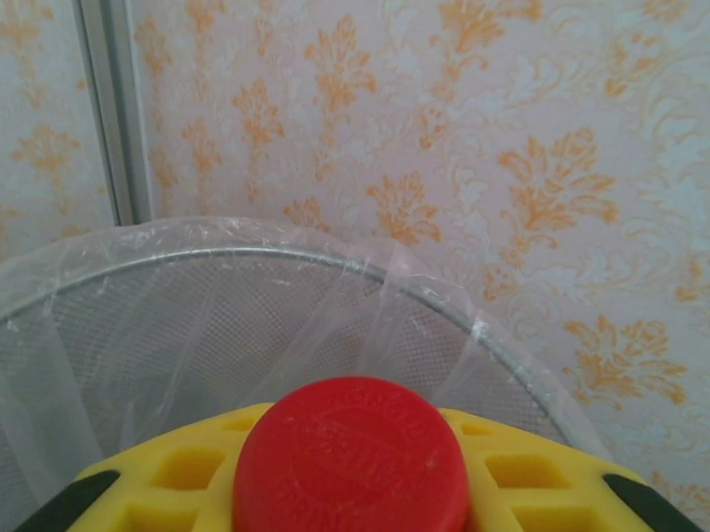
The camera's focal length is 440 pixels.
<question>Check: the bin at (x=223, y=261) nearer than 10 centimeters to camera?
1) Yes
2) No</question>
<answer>2)</answer>
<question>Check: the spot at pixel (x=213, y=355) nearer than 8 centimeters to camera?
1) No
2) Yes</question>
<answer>1)</answer>
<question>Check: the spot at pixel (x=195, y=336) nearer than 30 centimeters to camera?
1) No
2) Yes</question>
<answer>2)</answer>
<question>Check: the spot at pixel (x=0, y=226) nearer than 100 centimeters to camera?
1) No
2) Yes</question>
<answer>2)</answer>
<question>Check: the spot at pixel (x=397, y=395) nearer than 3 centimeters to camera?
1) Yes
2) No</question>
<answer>2)</answer>
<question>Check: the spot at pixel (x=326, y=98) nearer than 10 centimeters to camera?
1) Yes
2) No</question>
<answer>2)</answer>
